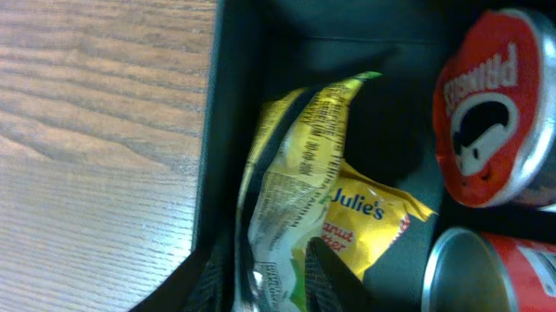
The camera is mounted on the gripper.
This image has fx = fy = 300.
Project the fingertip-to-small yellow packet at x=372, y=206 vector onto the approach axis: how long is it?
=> Around 30 mm forward.
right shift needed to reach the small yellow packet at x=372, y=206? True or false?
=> true
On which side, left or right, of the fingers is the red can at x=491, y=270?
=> Right, as far as I can tell.
